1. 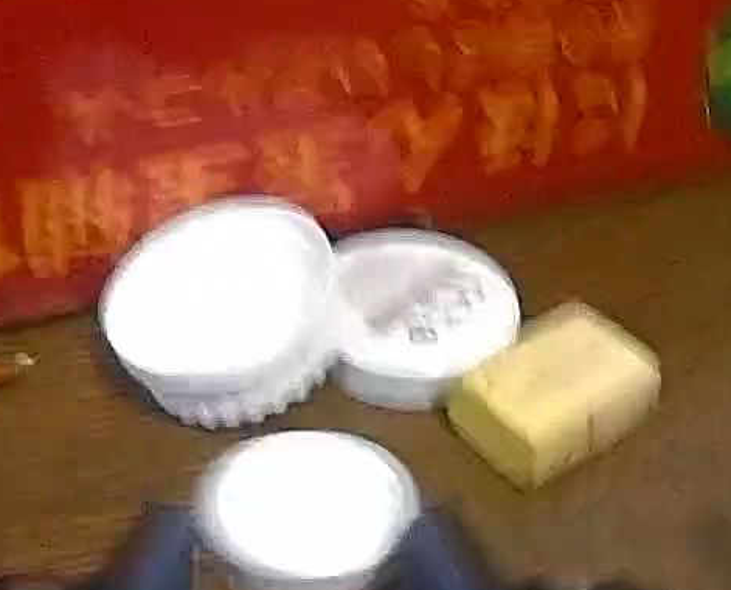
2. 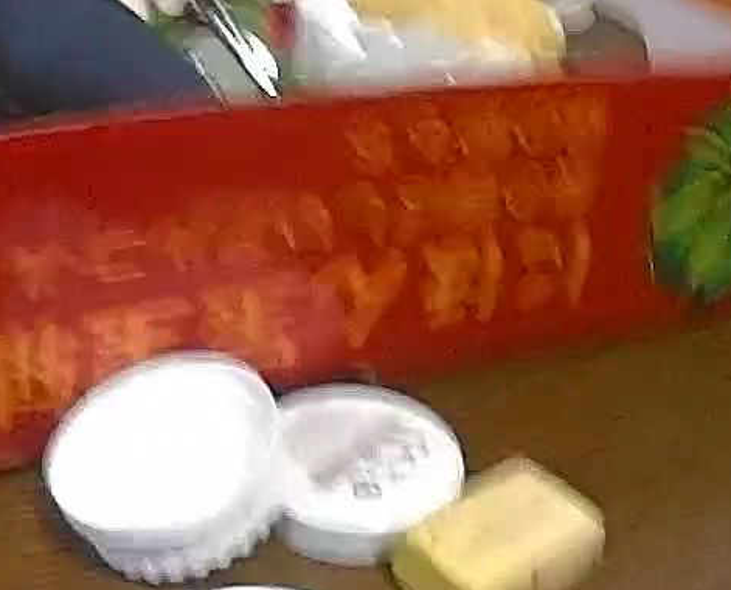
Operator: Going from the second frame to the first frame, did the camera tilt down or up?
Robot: down
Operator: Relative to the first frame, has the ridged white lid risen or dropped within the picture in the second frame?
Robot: dropped
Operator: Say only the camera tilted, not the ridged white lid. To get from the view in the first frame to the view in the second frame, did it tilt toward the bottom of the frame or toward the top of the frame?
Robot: toward the top of the frame
